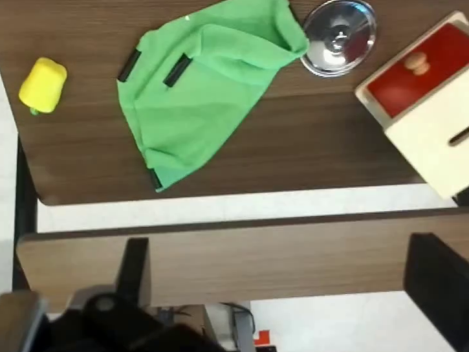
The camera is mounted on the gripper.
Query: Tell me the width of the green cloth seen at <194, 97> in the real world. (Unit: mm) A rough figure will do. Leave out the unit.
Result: 153
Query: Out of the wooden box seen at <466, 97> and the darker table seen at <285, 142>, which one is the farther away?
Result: darker table
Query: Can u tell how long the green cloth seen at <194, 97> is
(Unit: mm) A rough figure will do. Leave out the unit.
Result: 242
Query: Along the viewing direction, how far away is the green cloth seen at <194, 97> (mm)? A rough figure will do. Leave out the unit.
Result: 595
